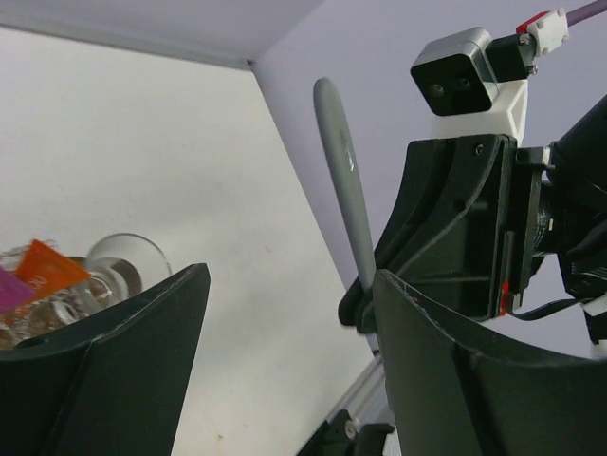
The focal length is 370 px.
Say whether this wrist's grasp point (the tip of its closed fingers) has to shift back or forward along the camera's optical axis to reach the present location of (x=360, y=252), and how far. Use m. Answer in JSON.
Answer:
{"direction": "forward", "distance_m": 0.031}

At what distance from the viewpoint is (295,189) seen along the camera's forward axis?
0.817m

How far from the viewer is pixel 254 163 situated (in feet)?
2.430

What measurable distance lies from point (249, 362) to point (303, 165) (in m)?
0.451

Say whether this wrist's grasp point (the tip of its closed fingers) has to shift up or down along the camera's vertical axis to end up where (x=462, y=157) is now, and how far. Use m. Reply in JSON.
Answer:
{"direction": "up", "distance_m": 0.058}

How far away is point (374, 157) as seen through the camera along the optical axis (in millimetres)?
764

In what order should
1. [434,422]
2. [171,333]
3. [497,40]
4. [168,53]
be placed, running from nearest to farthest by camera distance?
1. [434,422]
2. [171,333]
3. [497,40]
4. [168,53]

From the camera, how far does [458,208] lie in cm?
19.3

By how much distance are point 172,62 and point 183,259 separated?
1.199ft

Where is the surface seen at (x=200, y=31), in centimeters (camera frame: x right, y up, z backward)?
(-18.8, 37.2, -68.7)

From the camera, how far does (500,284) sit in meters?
0.200

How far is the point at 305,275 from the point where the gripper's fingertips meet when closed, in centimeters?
60.3

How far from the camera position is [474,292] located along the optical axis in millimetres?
204

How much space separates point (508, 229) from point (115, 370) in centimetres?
20.2

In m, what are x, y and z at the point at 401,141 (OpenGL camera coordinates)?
(0.195, 0.177, -0.725)

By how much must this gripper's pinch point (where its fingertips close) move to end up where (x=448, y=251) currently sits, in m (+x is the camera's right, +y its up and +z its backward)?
(0.084, 0.007, -0.052)

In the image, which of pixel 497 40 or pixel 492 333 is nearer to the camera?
pixel 492 333

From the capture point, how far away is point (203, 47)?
733 mm

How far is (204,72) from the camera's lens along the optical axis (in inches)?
28.20

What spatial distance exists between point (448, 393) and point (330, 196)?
2.511ft

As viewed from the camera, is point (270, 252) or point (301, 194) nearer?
point (270, 252)

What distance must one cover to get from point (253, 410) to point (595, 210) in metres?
0.498

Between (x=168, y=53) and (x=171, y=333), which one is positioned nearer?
(x=171, y=333)

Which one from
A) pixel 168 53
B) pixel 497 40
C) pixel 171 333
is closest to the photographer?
pixel 171 333

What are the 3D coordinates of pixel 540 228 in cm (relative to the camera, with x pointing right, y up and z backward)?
(14.5, 0.2, -22.5)

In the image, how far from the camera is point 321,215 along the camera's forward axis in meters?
0.849

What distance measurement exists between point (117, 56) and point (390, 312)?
0.629 m
